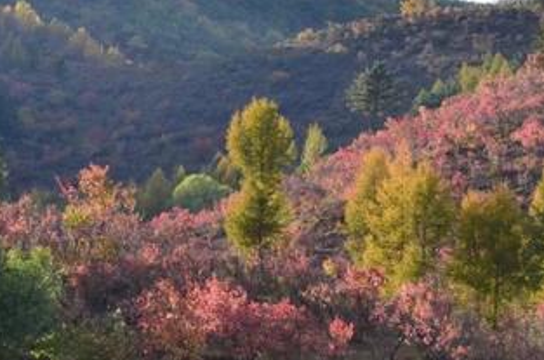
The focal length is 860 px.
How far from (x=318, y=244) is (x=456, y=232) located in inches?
670

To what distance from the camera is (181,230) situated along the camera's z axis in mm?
44403

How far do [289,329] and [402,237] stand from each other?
14.9 meters

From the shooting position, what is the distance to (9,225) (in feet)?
115

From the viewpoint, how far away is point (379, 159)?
138 feet

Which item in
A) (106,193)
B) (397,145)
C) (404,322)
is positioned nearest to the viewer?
(404,322)

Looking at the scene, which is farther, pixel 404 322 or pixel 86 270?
pixel 86 270

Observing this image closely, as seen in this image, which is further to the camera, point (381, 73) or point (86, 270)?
point (381, 73)

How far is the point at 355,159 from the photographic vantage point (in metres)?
61.6

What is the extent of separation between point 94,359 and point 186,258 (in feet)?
48.8

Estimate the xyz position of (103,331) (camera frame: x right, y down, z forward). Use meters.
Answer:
(-4.17, 3.76, 20.88)

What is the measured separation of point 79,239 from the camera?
34.8 m

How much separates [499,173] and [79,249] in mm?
30570

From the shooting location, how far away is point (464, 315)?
28.7m

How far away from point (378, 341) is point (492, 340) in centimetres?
388

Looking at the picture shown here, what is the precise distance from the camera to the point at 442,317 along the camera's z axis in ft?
83.4

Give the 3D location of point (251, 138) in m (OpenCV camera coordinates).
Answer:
(-0.93, -1.81, 37.68)

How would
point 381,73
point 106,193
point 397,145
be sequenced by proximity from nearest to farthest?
point 106,193 → point 397,145 → point 381,73

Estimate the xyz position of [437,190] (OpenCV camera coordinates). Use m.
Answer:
(6.25, 0.42, 33.96)

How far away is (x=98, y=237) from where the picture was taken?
35.1 meters

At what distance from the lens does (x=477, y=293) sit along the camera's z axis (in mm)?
31877

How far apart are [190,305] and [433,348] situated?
736 cm

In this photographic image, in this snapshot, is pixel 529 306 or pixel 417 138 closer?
pixel 529 306
